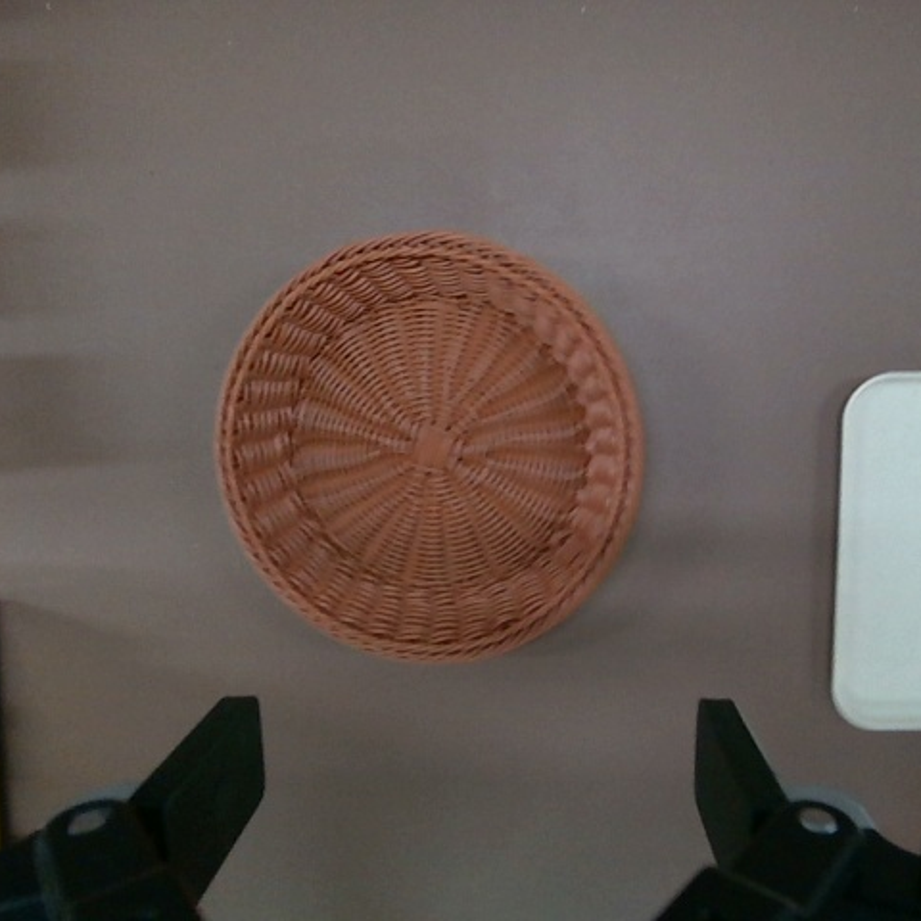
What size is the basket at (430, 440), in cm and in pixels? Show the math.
Real span ~ 28.9 cm
Edges: (429, 233), (429, 659)
Apparent span = 659 - 233 = 426 px
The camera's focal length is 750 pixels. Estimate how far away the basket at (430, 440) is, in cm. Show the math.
Distance from the camera = focal length * real span / apparent span = 750 * 28.9 / 426 = 50.9 cm
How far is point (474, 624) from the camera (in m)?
0.532
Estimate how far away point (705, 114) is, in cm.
51.6
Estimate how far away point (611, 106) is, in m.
0.519
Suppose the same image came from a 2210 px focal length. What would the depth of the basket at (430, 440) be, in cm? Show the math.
Distance from the camera = focal length * real span / apparent span = 2210 * 28.9 / 426 = 149.9 cm
